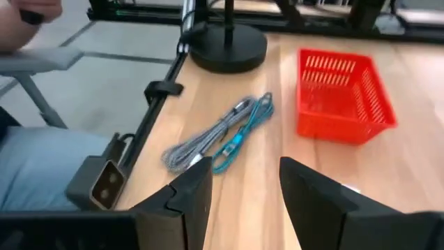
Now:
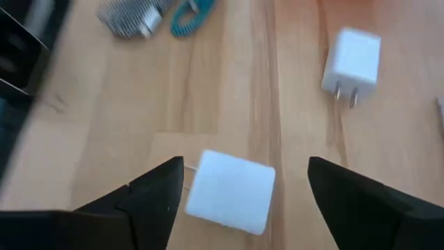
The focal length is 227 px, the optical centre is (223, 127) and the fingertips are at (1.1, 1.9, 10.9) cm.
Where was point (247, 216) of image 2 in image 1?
out of view
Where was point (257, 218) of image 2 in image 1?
out of view
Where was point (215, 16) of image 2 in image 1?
[238, 160]
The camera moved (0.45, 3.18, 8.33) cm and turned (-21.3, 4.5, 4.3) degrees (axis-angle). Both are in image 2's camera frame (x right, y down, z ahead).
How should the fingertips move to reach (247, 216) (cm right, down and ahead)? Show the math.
Same point in image 1: out of view, so can't triangulate
Estimated depth ≈ 12.6 cm
Right of the camera = (x - centre x) × depth / focal length = (247 - 223) × 12.6 / 227 = 1.3 cm
Down from the camera = (y - centre y) × depth / focal length = (216 - 127) × 12.6 / 227 = 4.9 cm
From the fingertips = (right, down, depth) - fingertips = (1.3, 4.9, 12.6) - (1.1, 1.9, 10.9) = (0.2, 3.0, 1.7) cm
Would the fingertips close on that exact spot? no
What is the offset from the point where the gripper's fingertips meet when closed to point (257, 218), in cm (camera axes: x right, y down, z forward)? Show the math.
Same point in image 1: out of view, so can't triangulate
Estimated depth ≈ 12.6 cm
Right of the camera = (x - centre x) × depth / focal length = (257 - 223) × 12.6 / 227 = 1.9 cm
Down from the camera = (y - centre y) × depth / focal length = (218 - 127) × 12.6 / 227 = 5.1 cm
From the fingertips = (right, down, depth) - fingertips = (1.9, 5.1, 12.6) - (1.1, 1.9, 10.9) = (0.8, 3.2, 1.7) cm
Would the fingertips close on that exact spot? no
